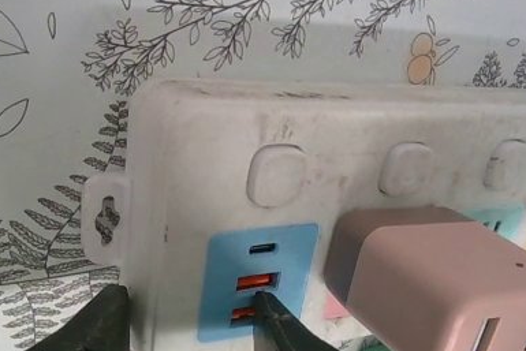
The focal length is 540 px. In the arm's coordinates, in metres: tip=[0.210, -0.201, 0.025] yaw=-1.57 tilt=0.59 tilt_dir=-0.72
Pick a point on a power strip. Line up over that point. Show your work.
Power strip: pixel (219, 211)
Going straight down, the gripper lands at: (189, 299)
Error right in the picture ≈ 0.004 m
Error up in the picture ≈ 0.029 m
Picture right, in the arm's axes = (cos(yaw), sin(yaw)) = (cos(-1.57), sin(-1.57)) = (0.001, -1.000)
Picture up, in the arm's axes = (-sin(yaw), cos(yaw)) = (1.000, 0.001)
Move = error right · picture right + error up · picture up = 0.004 · (0.001, -1.000) + 0.029 · (1.000, 0.001) = (0.029, -0.004) m
Goal = tip + move = (0.210, -0.201) + (0.029, -0.004) = (0.239, -0.205) m
Length of the move = √(0.029² + (-0.004)²) = 0.029 m
Lined up before the move (within 0.02 m)? 0.029 ≥ 0.02, so no
